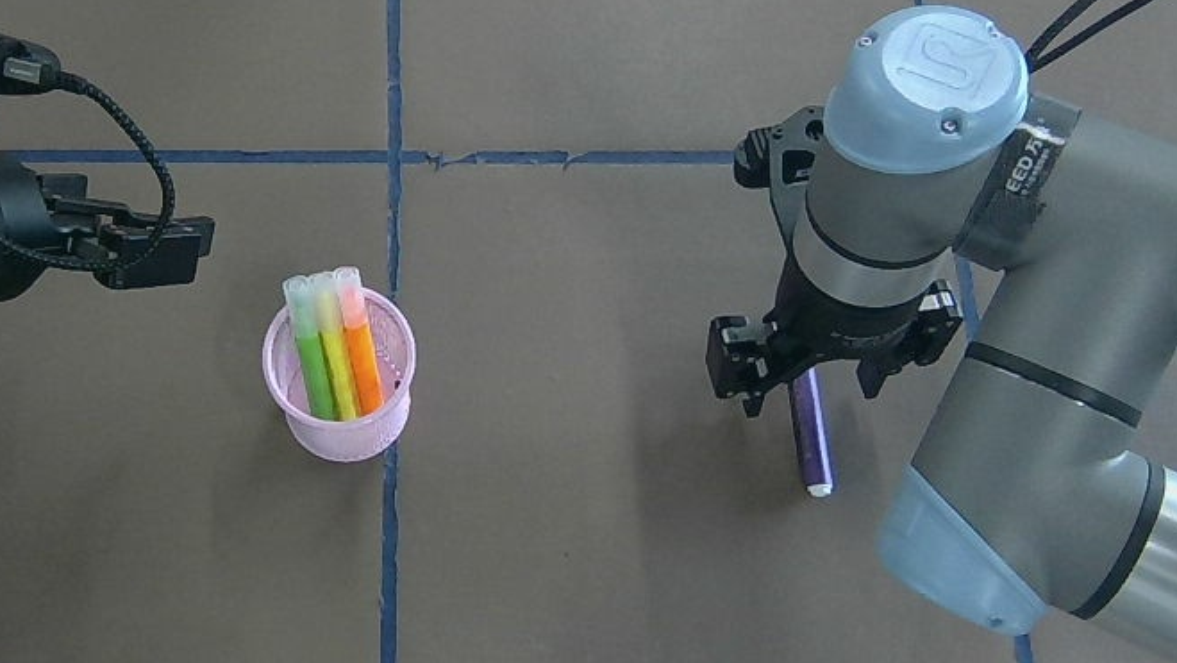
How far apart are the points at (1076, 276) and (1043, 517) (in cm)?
10.2
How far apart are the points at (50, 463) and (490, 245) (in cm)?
33.1
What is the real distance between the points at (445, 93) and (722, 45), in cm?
21.2
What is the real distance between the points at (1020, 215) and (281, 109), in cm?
53.1
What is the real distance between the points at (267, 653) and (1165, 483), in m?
0.50
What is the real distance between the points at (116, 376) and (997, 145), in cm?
55.4
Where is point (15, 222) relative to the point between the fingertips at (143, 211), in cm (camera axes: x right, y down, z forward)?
-2.7, 1.6, -14.2
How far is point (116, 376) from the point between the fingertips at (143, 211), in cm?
16.4
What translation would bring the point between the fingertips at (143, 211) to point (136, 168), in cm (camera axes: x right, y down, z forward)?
-4.2, -4.3, 16.7
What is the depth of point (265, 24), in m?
0.94
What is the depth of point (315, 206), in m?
0.89
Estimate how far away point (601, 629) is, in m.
0.79
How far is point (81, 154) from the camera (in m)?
0.90
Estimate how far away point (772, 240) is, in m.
0.88
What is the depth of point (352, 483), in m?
0.81
